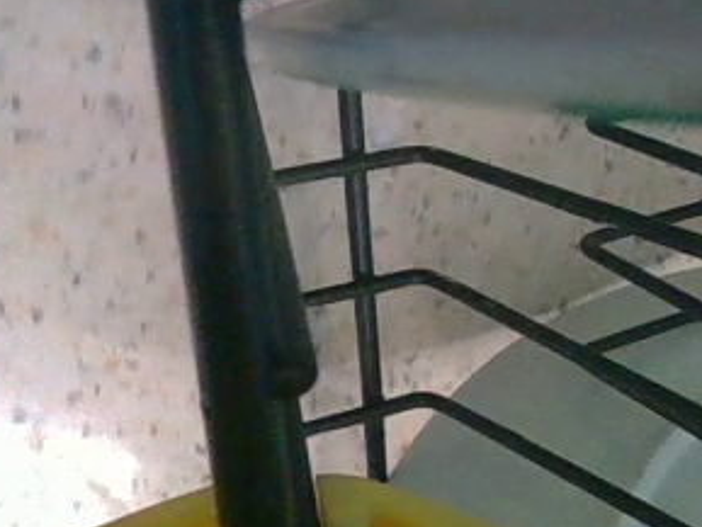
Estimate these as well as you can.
Input: Can you tell if the spot at pixel (329, 365) is more than 9 cm away from the camera?
Output: yes
Input: What depth does the camera see the spot at pixel (343, 443) at? Use a full sentence.
Output: In camera coordinates, the spot at pixel (343, 443) has a depth of 21.4 cm.
Input: depth from camera for the spot at pixel (142, 270)
Use a full sentence.
Output: Along the camera's viewing axis, the spot at pixel (142, 270) is 17.7 cm out.
Input: Depth to the spot at pixel (183, 406), please. Use a full sentence.
Output: The spot at pixel (183, 406) sits 19.2 cm from the camera.
Input: Given the spot at pixel (477, 224) and the spot at pixel (292, 418), return the one closer to the camera. Use a full sentence.
Output: Weighing the spot at pixel (477, 224) against the spot at pixel (292, 418) for camera distance, the nearer is the spot at pixel (292, 418).
Input: Check: the spot at pixel (695, 324) nearer than 50 cm to camera?
Output: yes
Input: Estimate the true distance between the spot at pixel (695, 324) and the spot at pixel (343, 443). Use a full sentence.
Output: The distance of the spot at pixel (695, 324) from the spot at pixel (343, 443) is about 7.8 cm.
